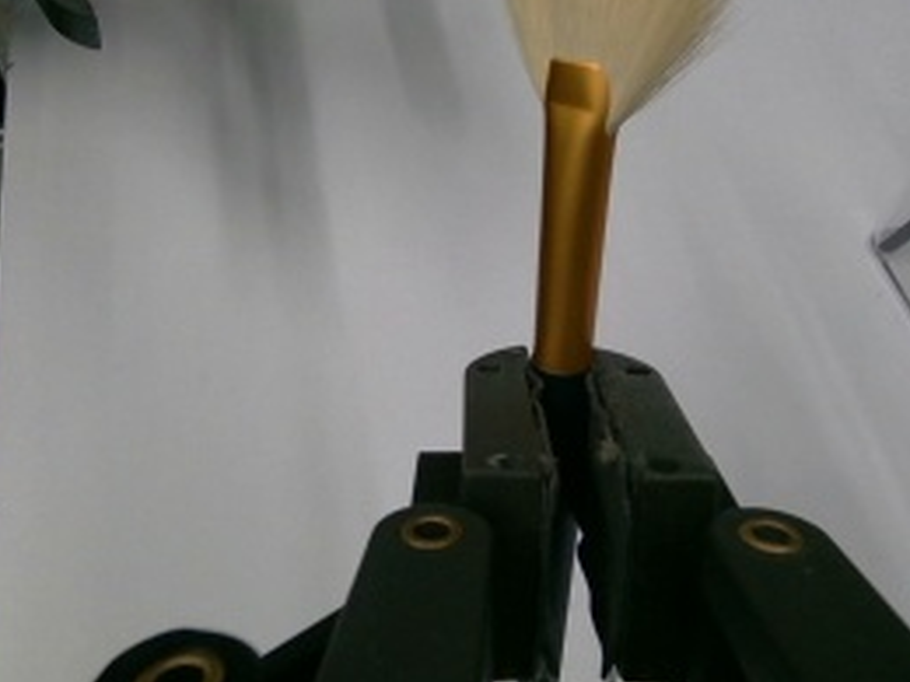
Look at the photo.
length the gold ferrule seen at (579, 141) please
Roughly 3.6 cm

